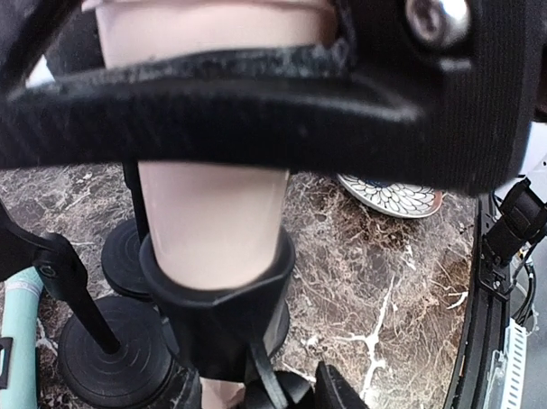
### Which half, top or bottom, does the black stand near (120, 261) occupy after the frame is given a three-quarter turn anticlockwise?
Top

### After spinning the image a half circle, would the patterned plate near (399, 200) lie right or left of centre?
Left

